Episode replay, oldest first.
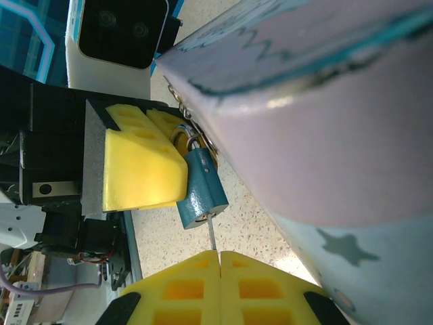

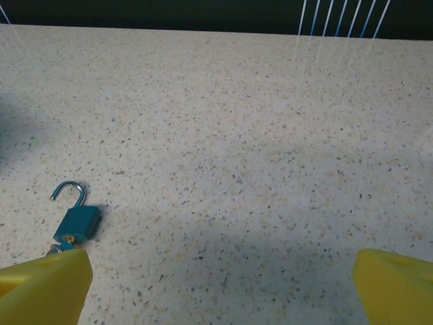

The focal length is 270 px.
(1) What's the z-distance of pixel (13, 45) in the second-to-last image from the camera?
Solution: Pixel (13, 45) in the second-to-last image sits about 21.7 inches away.
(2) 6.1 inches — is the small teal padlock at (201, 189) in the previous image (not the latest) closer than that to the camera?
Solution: yes
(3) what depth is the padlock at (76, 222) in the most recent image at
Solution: It's roughly 7.2 inches from the lens.
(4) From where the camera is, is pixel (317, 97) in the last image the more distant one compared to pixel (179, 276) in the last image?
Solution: yes
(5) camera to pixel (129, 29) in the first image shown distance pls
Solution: Maybe 5.6 inches.
